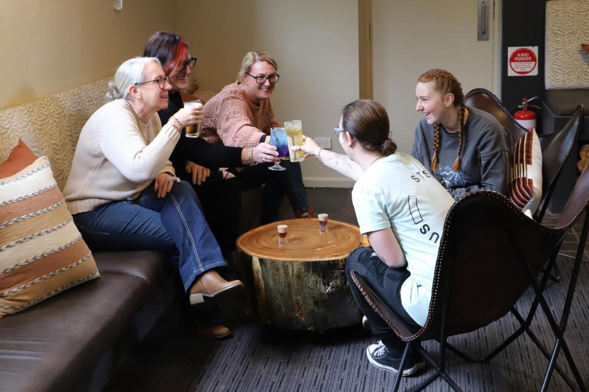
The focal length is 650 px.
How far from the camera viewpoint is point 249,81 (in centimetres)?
323

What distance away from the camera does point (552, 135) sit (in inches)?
119

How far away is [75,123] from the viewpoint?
302 cm

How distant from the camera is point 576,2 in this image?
14.1 feet

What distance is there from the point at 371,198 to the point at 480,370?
857mm

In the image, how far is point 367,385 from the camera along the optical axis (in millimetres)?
2244

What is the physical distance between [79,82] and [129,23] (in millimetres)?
712

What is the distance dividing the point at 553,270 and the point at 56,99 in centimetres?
245

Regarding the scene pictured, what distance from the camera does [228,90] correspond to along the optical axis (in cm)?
324

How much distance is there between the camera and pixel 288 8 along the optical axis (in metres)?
4.48

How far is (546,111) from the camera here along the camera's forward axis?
13.3ft

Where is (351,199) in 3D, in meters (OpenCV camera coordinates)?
(0.40, 0.03, 4.52)

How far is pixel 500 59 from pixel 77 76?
2.90m

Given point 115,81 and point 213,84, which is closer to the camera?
point 115,81

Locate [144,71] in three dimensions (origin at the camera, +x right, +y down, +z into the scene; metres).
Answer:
(-0.62, -0.51, 2.66)

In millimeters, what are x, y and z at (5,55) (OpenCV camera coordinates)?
(-1239, -604, 2771)

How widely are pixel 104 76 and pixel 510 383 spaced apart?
2666 millimetres

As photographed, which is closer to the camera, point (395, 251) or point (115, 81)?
point (395, 251)

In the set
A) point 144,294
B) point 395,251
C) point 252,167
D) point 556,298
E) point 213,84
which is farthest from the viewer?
point 213,84

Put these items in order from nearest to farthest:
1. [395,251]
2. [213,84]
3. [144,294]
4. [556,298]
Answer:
[395,251] < [144,294] < [556,298] < [213,84]

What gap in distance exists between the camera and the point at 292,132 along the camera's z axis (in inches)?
99.7

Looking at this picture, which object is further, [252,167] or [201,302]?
[252,167]

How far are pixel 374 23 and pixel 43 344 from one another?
3.68m
